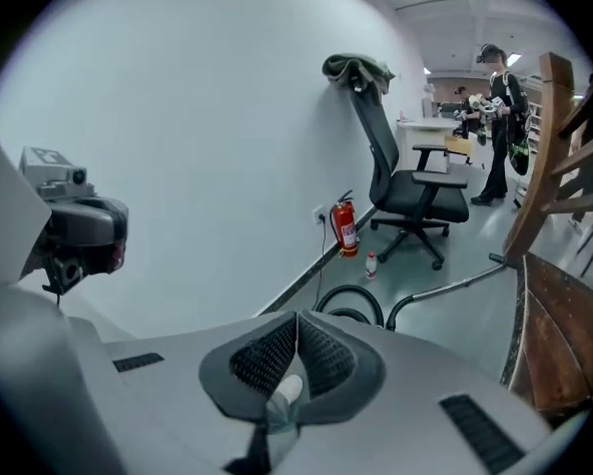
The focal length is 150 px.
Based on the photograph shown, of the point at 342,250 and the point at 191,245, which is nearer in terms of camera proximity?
the point at 191,245

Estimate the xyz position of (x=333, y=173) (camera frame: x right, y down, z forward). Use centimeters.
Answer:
(23.6, -41.2, 92.1)

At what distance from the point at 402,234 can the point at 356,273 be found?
431mm

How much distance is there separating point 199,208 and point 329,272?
0.940m

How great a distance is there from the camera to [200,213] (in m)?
0.577

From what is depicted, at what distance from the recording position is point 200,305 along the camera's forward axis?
0.696 m

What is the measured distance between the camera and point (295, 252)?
3.162 feet

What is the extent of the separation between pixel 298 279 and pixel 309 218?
430mm

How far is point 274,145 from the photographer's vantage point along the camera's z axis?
655 millimetres

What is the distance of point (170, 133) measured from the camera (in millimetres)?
399

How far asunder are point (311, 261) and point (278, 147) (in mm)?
754

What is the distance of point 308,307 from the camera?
961 millimetres

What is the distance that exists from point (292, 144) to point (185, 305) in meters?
0.995

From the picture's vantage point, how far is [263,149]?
2.079ft

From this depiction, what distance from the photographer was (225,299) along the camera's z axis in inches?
30.58

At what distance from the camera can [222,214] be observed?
0.634 meters

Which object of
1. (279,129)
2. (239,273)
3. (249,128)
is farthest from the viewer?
(239,273)

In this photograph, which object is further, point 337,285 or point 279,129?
point 337,285

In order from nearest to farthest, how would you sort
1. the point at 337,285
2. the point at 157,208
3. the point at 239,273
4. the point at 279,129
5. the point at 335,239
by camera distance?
1. the point at 157,208
2. the point at 279,129
3. the point at 239,273
4. the point at 337,285
5. the point at 335,239

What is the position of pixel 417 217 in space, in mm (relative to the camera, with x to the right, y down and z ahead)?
(621, -100, 654)

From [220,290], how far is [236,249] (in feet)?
0.822

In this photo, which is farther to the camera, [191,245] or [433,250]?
[433,250]

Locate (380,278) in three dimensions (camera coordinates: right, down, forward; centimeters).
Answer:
(56.9, 27.8, 93.8)
